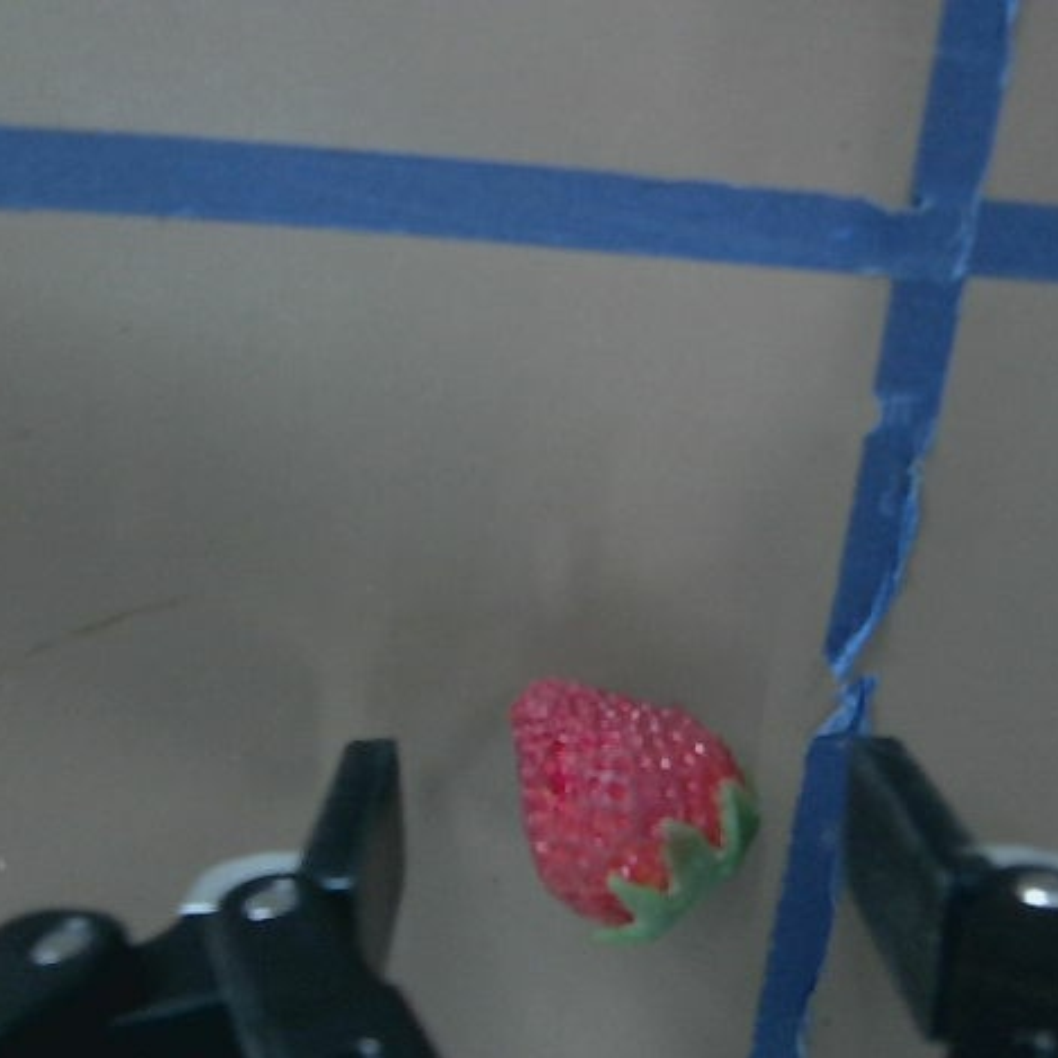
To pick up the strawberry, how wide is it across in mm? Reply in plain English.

In reality, the strawberry is 37mm wide.

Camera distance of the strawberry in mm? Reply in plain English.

The camera is separated from the strawberry by 133mm.

